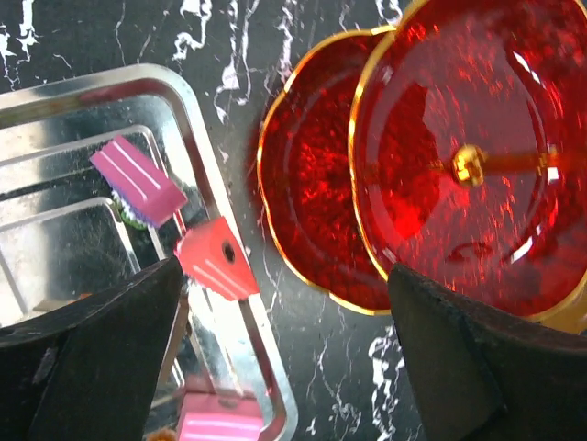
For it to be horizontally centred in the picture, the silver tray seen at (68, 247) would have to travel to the right.
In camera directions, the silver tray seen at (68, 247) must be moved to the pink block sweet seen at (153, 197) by 0.078 m right, 0.036 m up and 0.033 m back.
